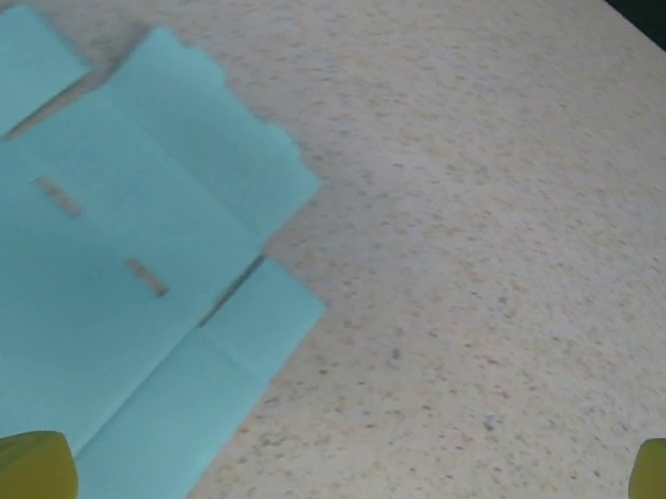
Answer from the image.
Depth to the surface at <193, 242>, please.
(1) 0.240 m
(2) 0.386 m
1

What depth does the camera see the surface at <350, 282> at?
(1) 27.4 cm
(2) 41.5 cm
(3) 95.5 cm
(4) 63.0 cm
1

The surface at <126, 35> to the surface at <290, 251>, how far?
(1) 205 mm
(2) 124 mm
2

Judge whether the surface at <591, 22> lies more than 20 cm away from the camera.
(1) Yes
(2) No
1

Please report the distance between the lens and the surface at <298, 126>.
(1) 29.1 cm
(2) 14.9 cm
1

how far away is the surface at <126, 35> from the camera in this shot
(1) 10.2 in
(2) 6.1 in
1

